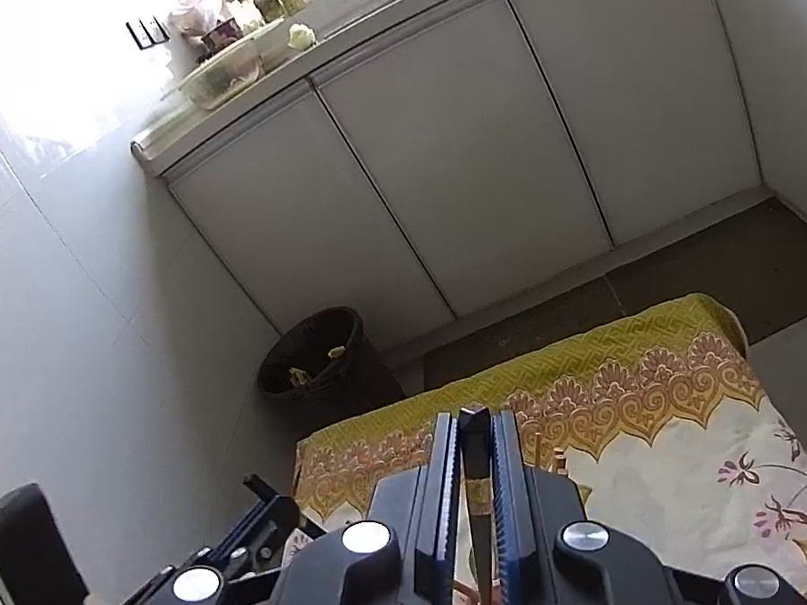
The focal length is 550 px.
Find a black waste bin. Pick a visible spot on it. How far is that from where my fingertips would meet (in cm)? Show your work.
Where the fingertips would meet: pixel (480, 449), depth ≈ 12.9 cm
Black waste bin: pixel (344, 385), depth ≈ 101.1 cm
Ahead = object depth - fingertip depth = 101.1 - 12.9 = 88.2 cm
Right of the fingertips ≈ -25.0 cm
Down from the fingertips ≈ 13.0 cm
Distance = √(ahead² + right² + down²) = √(88.2² + (-25.0)² + 13.0²) = 92.6 cm
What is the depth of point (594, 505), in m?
0.525
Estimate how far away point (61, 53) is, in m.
0.790
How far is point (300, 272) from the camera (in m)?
1.183
